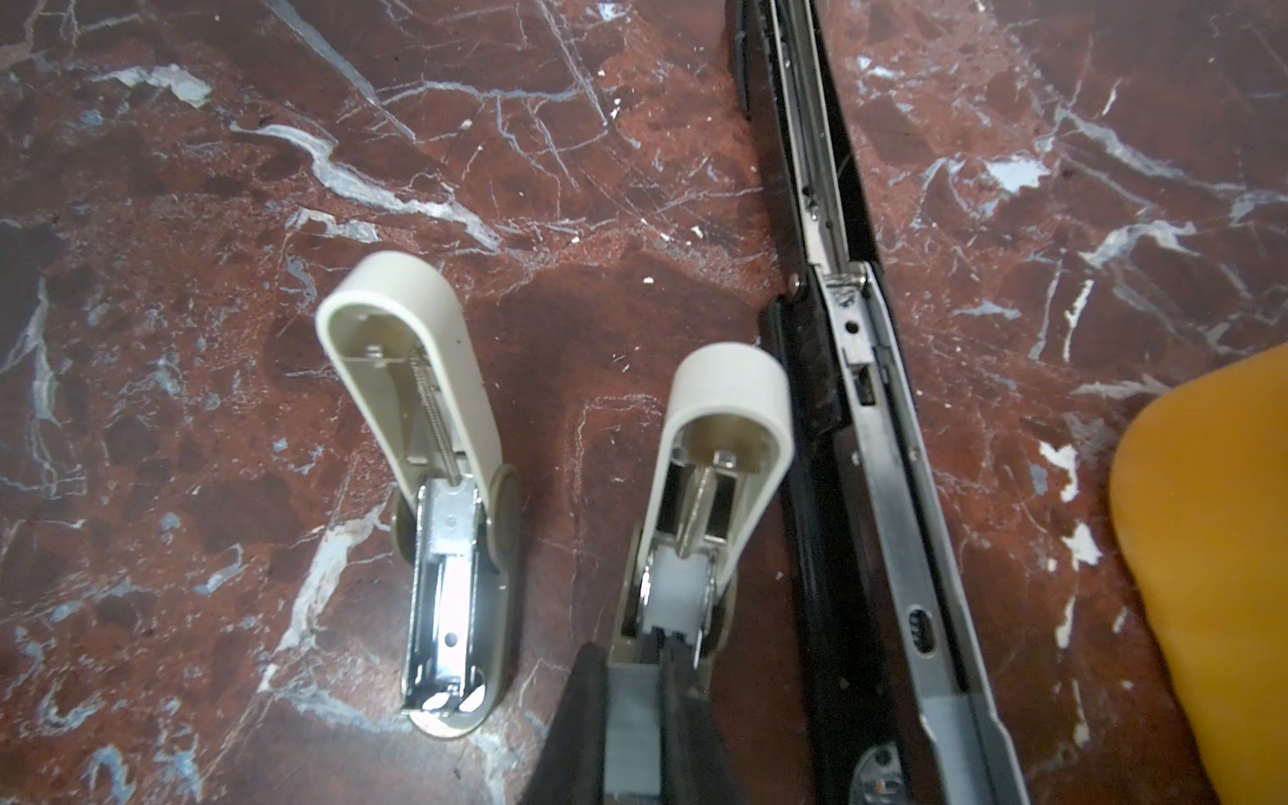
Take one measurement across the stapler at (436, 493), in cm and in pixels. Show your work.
True span ≈ 11.1 cm
Endpoints: (383, 252), (486, 715)
Span in the image = √((486 − 383)² + (715 − 252)²) = 474 px
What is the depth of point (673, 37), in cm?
19.1
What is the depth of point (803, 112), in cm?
14.7
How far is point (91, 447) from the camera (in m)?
0.149
